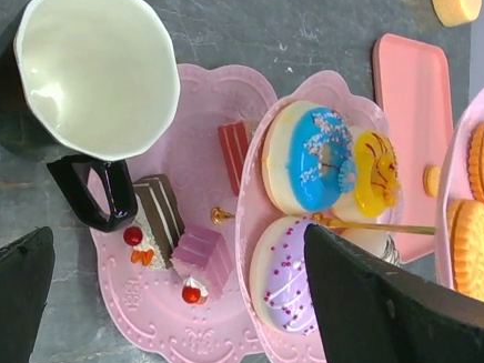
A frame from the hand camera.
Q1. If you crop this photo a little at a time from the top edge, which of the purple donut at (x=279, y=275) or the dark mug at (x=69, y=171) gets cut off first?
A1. The dark mug.

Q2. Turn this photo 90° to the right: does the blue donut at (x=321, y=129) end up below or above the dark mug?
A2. Below.

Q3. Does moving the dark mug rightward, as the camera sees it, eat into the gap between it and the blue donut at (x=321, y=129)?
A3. Yes.

